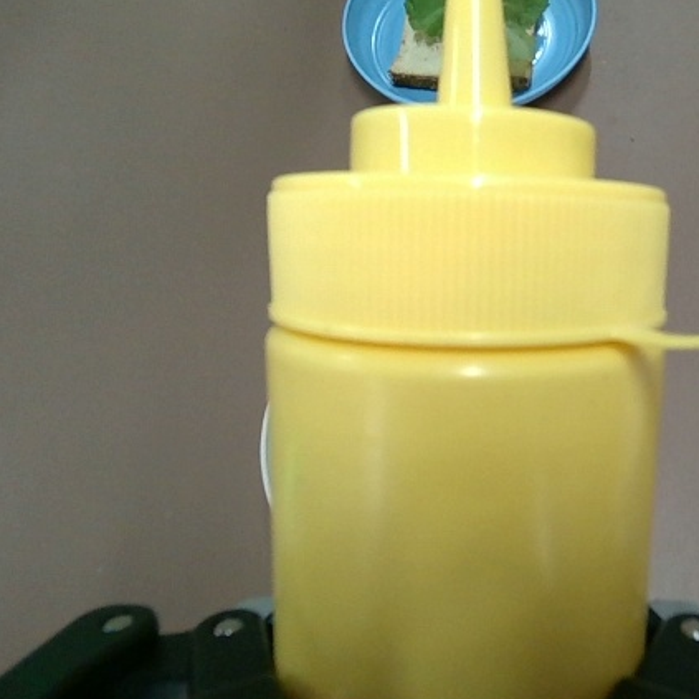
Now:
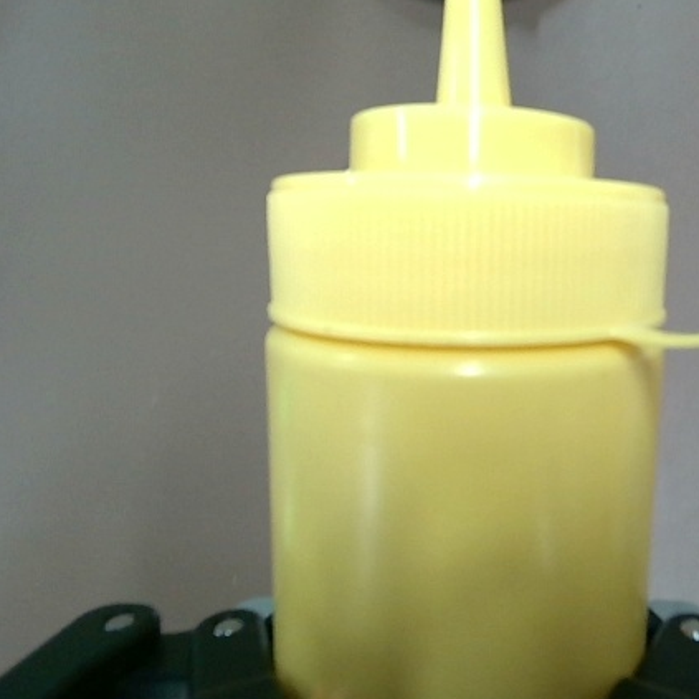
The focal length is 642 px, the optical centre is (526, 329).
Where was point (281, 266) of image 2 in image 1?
on the gripper
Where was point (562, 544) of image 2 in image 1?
moved
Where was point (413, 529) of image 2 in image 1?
moved
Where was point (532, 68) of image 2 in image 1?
hidden
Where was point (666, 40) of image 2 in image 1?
[660, 176]
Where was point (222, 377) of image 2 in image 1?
[178, 545]
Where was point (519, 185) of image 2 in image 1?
moved
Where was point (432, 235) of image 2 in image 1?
moved
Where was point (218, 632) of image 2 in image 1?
on the gripper
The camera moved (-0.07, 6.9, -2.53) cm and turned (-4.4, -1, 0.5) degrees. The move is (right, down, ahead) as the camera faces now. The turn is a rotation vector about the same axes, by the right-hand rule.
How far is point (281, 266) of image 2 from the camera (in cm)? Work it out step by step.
In image 1: it moves with the camera, so can't triangulate
Depth by eye: about 8.1 cm
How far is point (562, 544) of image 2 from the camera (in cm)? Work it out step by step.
In image 1: it moved, so can't triangulate
Depth by eye: about 7.8 cm
